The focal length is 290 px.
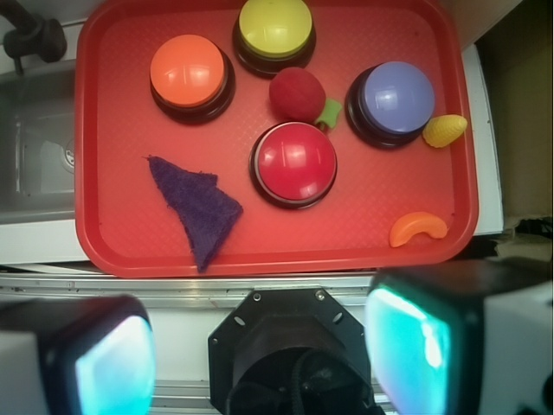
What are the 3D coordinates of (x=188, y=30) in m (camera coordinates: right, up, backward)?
(-0.081, 0.196, -0.298)

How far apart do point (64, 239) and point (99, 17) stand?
0.243 metres

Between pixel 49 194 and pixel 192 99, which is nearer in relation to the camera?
pixel 192 99

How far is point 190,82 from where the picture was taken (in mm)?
260

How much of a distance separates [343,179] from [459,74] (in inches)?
6.76

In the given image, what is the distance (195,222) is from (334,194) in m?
0.142

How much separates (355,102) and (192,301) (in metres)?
0.254

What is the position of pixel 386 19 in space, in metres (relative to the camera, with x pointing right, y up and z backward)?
(0.137, 0.214, -0.301)

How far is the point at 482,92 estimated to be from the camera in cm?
30.3

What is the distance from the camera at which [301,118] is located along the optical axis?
10.51 inches

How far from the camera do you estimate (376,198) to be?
291 millimetres

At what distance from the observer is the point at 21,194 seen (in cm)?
33.4

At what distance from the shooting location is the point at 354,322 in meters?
0.264

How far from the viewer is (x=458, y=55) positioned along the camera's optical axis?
11.38 inches

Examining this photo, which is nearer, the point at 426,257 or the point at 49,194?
the point at 426,257

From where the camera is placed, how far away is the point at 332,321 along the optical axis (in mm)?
264
